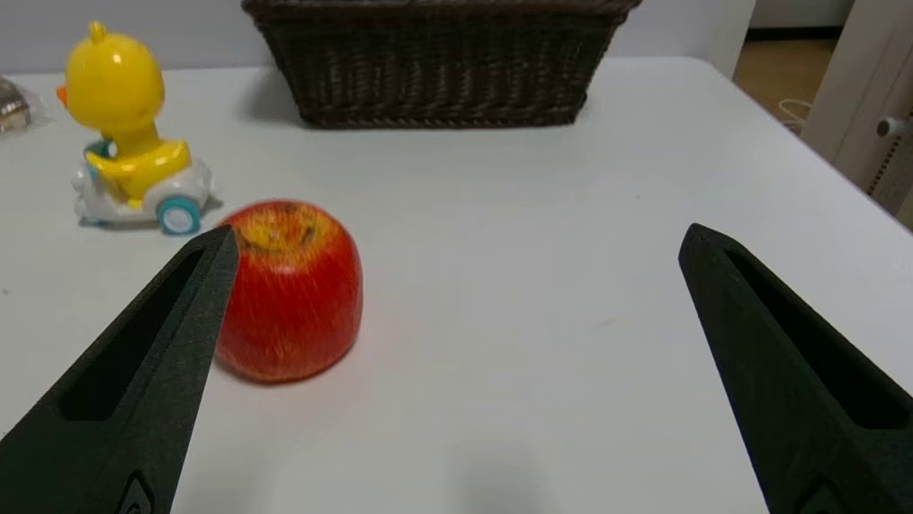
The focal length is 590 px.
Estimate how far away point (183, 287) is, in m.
0.107
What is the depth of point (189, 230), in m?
0.391
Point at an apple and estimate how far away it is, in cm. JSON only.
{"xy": [290, 286], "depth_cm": 25.4}
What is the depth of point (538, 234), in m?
0.387
